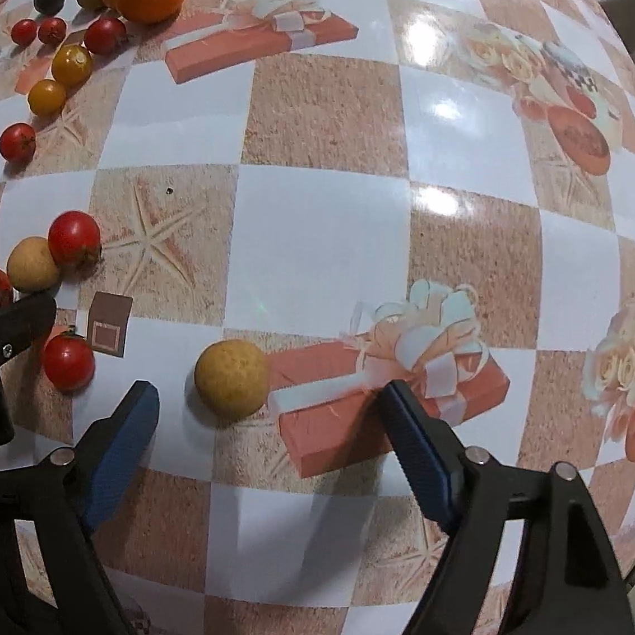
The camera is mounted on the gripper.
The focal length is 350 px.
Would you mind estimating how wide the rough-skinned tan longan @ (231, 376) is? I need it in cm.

Just about 2.5 centimetres.

